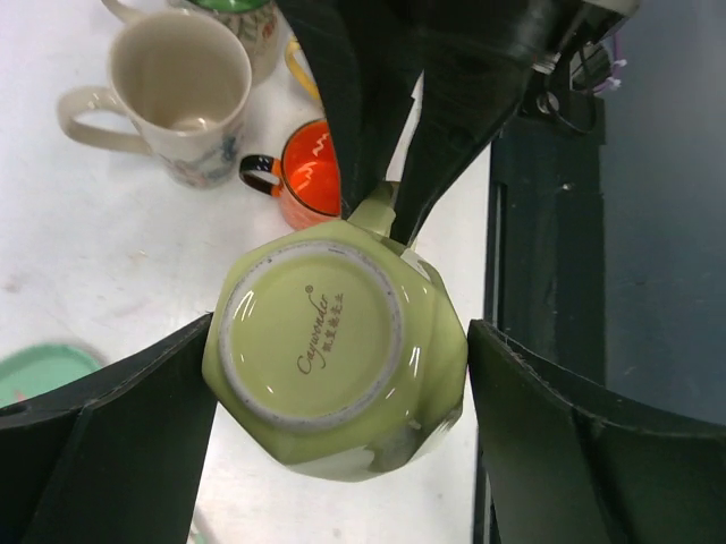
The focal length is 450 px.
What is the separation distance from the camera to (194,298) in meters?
0.41

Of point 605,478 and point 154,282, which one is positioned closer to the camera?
point 605,478

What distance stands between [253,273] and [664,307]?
0.58 m

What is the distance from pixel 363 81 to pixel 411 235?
65mm

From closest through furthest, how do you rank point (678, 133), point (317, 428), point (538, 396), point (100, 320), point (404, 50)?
point (538, 396)
point (317, 428)
point (404, 50)
point (100, 320)
point (678, 133)

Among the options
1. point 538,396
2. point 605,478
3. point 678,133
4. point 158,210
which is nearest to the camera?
point 605,478

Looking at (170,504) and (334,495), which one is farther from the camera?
(334,495)

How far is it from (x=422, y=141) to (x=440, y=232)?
1.178 feet

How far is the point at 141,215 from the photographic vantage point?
408 mm

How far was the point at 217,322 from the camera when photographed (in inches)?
4.79

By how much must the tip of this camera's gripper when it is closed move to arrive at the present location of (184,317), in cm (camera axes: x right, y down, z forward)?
(-15.5, 2.0, 25.4)

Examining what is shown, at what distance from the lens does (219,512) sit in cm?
38.6

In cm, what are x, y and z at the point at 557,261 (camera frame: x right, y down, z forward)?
(22.7, -1.8, 51.2)

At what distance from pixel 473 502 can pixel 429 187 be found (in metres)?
0.41

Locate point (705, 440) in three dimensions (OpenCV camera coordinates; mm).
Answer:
(35, 16, 44)

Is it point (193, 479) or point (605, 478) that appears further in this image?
point (193, 479)

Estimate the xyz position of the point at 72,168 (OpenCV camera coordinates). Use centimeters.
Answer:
(-26.1, -9.8, 39.9)

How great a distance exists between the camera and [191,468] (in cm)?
11.7

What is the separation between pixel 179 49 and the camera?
1.079ft

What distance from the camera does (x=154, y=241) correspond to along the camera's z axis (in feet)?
1.34

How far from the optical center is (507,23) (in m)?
0.08

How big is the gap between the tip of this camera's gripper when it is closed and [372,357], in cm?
3.8

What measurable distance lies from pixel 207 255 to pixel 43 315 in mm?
143

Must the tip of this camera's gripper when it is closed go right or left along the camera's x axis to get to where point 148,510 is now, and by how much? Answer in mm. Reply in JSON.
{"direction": "left", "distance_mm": 40}

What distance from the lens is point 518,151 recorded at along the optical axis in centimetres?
52.5

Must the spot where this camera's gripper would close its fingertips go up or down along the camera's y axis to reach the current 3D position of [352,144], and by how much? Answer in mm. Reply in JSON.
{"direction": "up", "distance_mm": 60}

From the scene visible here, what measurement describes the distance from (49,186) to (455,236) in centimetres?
39.3
